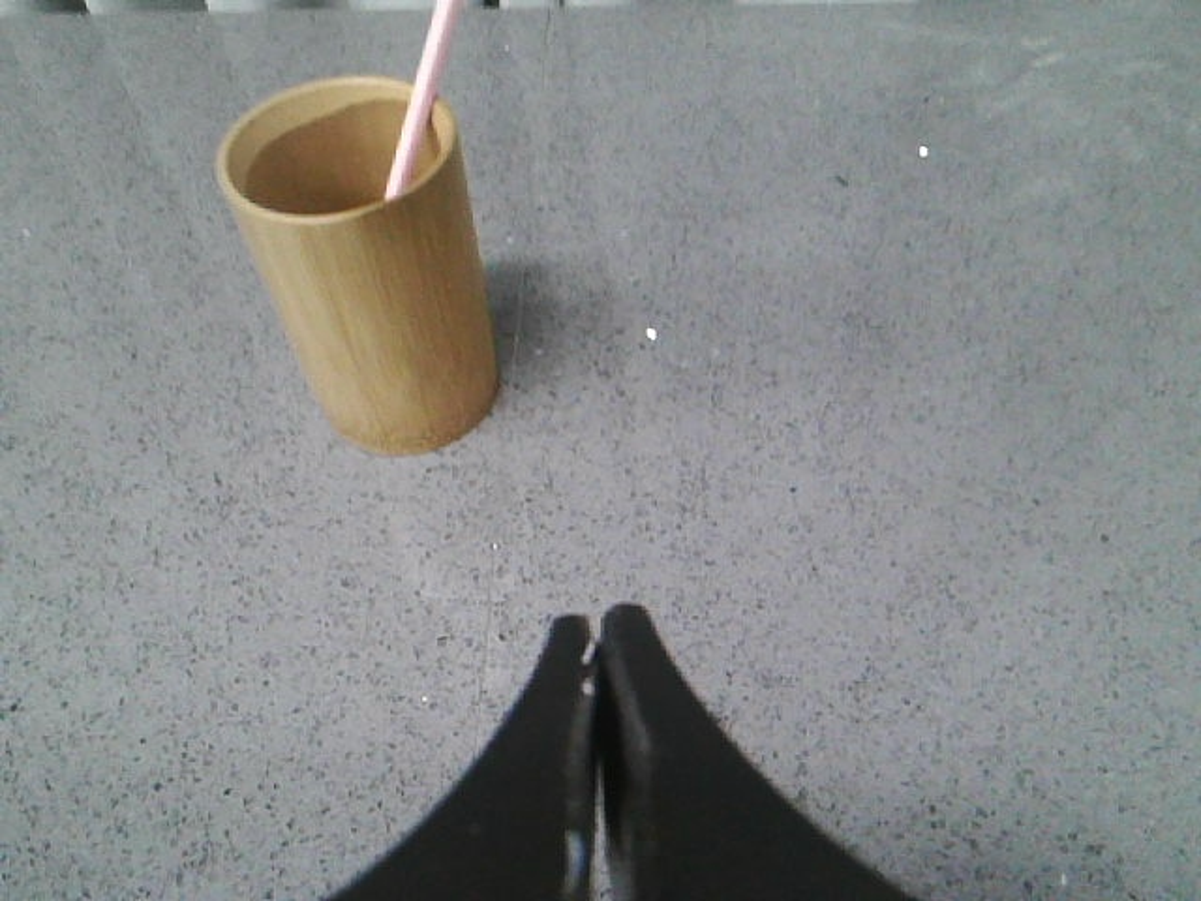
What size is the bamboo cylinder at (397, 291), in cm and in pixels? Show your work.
Physical size: about 14.7 cm
Endpoints: (308, 83), (459, 437)
Size in pixels = sqrt((459 - 308)^2 + (437 - 83)^2) = 385 px
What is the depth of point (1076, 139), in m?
0.518
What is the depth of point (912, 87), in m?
0.554
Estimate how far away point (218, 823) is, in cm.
30.4
